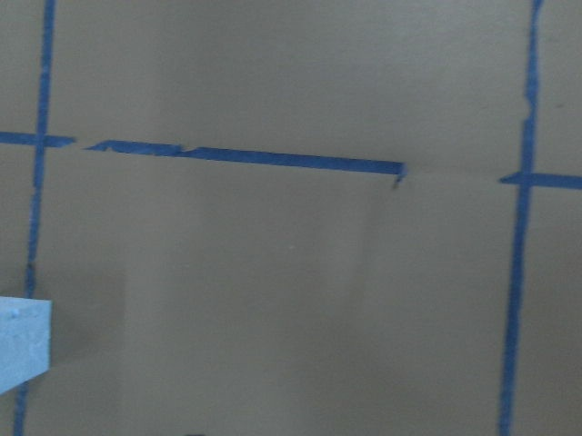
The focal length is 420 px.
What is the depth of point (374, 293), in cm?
33.3
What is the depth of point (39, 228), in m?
0.36
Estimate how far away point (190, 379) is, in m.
0.35
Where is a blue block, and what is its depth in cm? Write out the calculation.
Position in the image: (25, 318)
Edge pixels: (25, 299), (25, 381)
Apparent size = 381 − 299 = 82 px
Physical size ≈ 6.4 cm
Depth = focal length × physical size ÷ apparent size = 420 × 6.4 ÷ 82 = 32.8 cm
